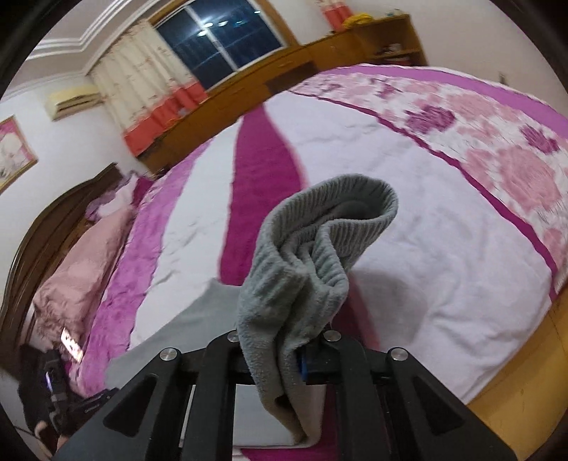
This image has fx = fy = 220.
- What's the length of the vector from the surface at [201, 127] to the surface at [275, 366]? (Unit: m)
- 2.499 m
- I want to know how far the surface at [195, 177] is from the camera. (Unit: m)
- 0.850 m
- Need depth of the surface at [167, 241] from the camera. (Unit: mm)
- 574 mm
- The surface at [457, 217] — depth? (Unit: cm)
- 17.6 cm
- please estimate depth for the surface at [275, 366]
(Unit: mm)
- 71 mm
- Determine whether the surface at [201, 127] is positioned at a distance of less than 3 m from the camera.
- Yep
